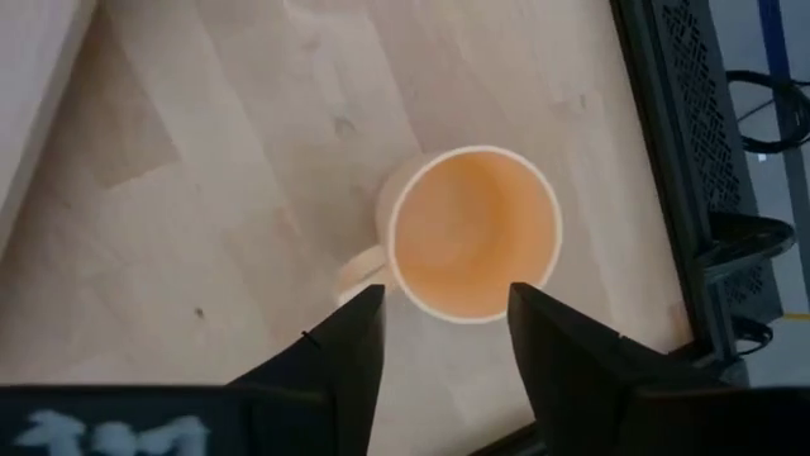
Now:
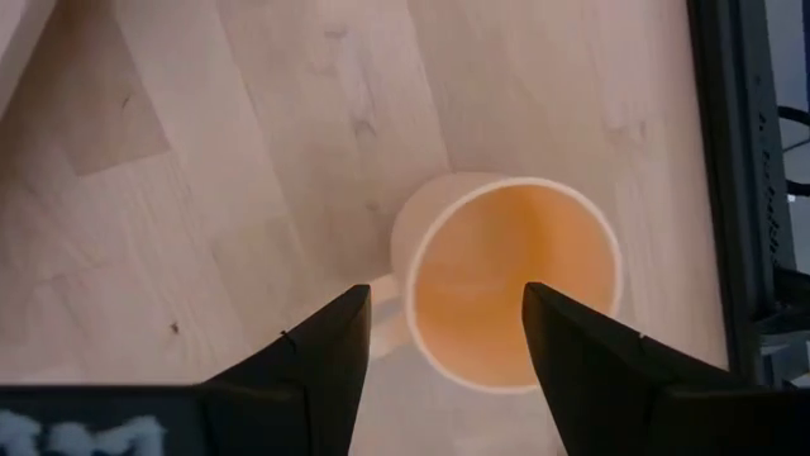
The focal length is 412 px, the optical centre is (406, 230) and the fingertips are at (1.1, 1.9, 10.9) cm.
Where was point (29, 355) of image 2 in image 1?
[77, 348]
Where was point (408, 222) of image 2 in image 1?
[387, 197]
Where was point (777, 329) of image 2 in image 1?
[716, 261]
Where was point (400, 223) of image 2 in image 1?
[381, 201]
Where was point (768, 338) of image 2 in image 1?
[710, 270]
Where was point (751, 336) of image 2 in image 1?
[697, 271]
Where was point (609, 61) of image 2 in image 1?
[547, 47]
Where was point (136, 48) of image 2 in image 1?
[144, 76]
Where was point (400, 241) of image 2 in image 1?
[382, 215]
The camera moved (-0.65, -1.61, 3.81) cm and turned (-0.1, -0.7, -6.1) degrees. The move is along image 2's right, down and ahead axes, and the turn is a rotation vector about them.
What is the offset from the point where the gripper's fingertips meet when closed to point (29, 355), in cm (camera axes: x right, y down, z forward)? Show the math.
Match in image 1: (77, 348)
Lens distortion: small
Corrected for the turn = (77, 348) rotated by (0.1, 0.7, 6.1) degrees = (75, 311)
Disparity in x = 75 − 29 = 46 px
Pixels from centre = 75 − 406 = -331 px
Depth = (focal length × move right − pixels from centre × move ahead) / disparity = (412 × (-0.65) − (-331) × 3.81) / 46 = (-267.8 − (-1261.11)) / 46 = 993.31 / 46 = 21.6 cm
Right of the camera ≈ -20.0 cm
Down from the camera ≈ 6.6 cm
Offset = (right, down, depth) − fingertips = (-20.0, 6.6, 21.6) − (1.1, 1.9, 10.9) = (-21.1, 4.7, 10.7) cm
Between the fingers? no
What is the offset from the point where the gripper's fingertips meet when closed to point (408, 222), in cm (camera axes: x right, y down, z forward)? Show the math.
Match in image 1: (387, 197)
Lens distortion: small
Corrected for the turn = (387, 197) rotated by (0.1, 0.7, 6.1) degrees = (396, 195)
Disparity in y = 195 − 222 = -27 px
Pixels from centre = 195 − 230 = -35 px
Depth = (focal length × move down − pixels from centre × move ahead) / disparity = (412 × (-1.61) − (-35) × 3.81) / (-27) = (-663.32 − (-133.35)) / (-27) = -529.97 / (-27) = 19.6 cm
Right of the camera = (x − centre x) × depth / focal length = (408 − 406) × 19.6 / 412 = 0.1 cm
Down from the camera = (y − centre y) × depth / focal length = (222 − 230) × 19.6 / 412 = -0.4 cm
Offset = (right, down, depth) − fingertips = (0.1, -0.4, 19.6) − (1.1, 1.9, 10.9) = (-1.0, -2.3, 8.7) cm
Between the fingers? no
